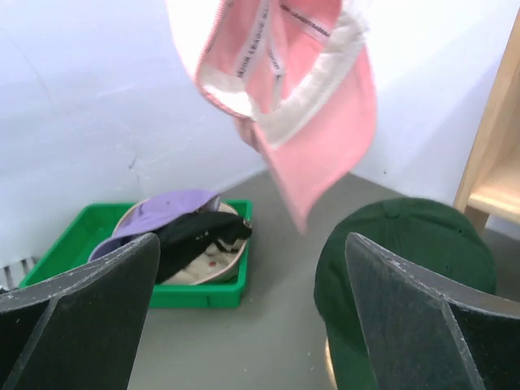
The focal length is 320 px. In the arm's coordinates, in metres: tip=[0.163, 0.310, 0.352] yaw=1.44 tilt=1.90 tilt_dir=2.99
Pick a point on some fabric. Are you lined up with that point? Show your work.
Fabric: at (423, 231)
Where the gripper would land, going straight down: below the picture
Gap right in the picture ≈ 0.156 m
Gap up in the picture ≈ 0.122 m
Picture right, in the arm's axes = (cos(yaw), sin(yaw)) = (cos(1.44), sin(1.44)) = (0.130, 0.991)
Picture up, in the arm's axes = (-sin(yaw), cos(yaw)) = (-0.991, 0.130)
Move = gap right × picture right + gap up × picture up = 0.156 × (0.130, 0.991) + 0.122 × (-0.991, 0.130) = (-0.101, 0.170) m
Goal = tip + move = (0.163, 0.310) + (-0.101, 0.170) = (0.062, 0.480) m
Distance to move = √((-0.101)² + 0.170²) = 0.198 m
Lined up (within 0.02 m)? 0.198 ≥ 0.02, so no
